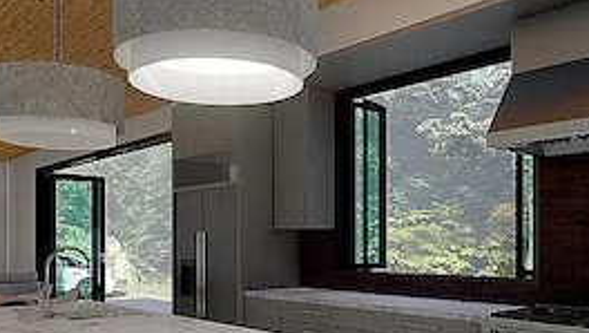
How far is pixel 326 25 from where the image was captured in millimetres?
4418

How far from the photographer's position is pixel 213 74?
199cm

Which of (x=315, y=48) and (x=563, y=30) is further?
(x=563, y=30)

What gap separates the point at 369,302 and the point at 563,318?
125cm

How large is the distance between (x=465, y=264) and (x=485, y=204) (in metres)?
0.40

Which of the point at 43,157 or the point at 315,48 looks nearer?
the point at 315,48

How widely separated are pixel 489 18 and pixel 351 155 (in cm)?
171

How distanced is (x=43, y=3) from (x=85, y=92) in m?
1.85

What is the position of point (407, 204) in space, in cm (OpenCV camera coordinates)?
(80, 28, 466)

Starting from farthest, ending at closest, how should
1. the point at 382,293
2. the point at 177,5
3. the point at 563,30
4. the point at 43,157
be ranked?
the point at 43,157, the point at 382,293, the point at 563,30, the point at 177,5

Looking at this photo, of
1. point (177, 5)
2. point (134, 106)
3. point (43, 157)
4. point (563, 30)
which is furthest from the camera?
point (43, 157)

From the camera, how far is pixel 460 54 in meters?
4.23

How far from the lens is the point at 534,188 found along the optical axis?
3.79 metres

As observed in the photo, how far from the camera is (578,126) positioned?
3015 millimetres

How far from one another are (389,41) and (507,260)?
1.46m

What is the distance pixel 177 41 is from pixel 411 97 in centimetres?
333

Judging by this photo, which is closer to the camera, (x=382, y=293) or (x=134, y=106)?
(x=382, y=293)

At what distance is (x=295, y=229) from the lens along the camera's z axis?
489 cm

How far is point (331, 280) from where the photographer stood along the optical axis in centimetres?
496

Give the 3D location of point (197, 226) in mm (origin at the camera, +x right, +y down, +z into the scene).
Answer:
(-763, 490, 5251)

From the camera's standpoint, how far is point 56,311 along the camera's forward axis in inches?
112

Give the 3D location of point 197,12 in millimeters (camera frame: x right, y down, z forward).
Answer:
(-218, -341, 1572)

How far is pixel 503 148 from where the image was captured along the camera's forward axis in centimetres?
341
